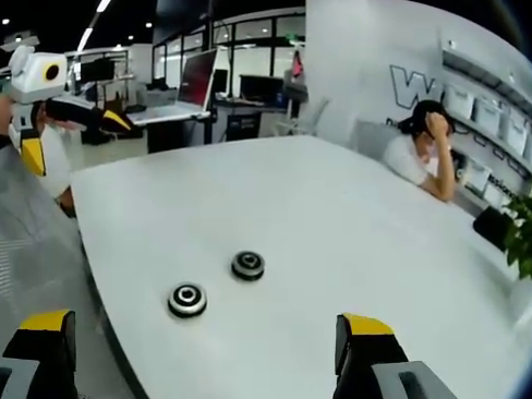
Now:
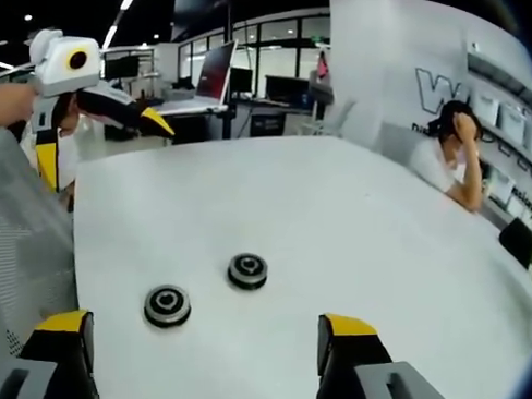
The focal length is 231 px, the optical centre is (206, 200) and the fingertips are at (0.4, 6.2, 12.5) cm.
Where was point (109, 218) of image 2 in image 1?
[114, 224]
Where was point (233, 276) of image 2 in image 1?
[237, 270]
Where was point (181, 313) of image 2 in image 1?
[200, 305]
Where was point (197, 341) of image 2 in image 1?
[216, 331]
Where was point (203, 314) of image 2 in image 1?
[217, 305]
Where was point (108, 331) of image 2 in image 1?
[137, 324]
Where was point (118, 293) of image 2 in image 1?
[138, 290]
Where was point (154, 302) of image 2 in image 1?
[177, 297]
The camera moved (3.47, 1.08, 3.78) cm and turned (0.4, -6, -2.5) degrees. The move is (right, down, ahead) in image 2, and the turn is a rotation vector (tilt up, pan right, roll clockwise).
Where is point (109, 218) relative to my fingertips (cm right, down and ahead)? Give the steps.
Same point in image 1: (114, 224)
Lens distortion: small
With the camera's turn undone = (114, 224) rotated by (-0.4, 6, 2.5) degrees = (140, 221)
Parallax in x = 140 - 109 = 31 px
Pixels from centre = 140 - 206 = -66 px
Depth = (focal length * move right - pixels from centre * move ahead) / parallax = (231 * 3.47 - (-66) * 3.78) / 31 = (801.57 - (-249.48)) / 31 = 1051.05 / 31 = 33.9 cm
Right of the camera ~ -15.2 cm
Down from the camera ~ 2.8 cm
Offset = (right, down, depth) - fingertips = (-15.2, 2.8, 33.9) - (0.4, 6.2, 12.5) = (-15.6, -3.4, 21.4) cm
Would the fingertips close on that exact spot? no
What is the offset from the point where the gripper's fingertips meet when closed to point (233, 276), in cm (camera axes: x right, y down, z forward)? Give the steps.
Same point in image 1: (237, 270)
Lens distortion: small
With the camera's turn undone = (237, 270) rotated by (-0.4, 6, 2.5) degrees = (259, 275)
Parallax in x = 259 - 233 = 26 px
Pixels from centre = 259 - 206 = 53 px
Depth = (focal length * move right - pixels from centre * move ahead) / parallax = (231 * 3.47 - 53 * 3.78) / 26 = (801.57 - 200.34) / 26 = 601.23 / 26 = 23.1 cm
Right of the camera ~ 2.9 cm
Down from the camera ~ 8.0 cm
Offset = (right, down, depth) - fingertips = (2.9, 8.0, 23.1) - (0.4, 6.2, 12.5) = (2.5, 1.8, 10.6) cm
Would the fingertips close on that exact spot? no
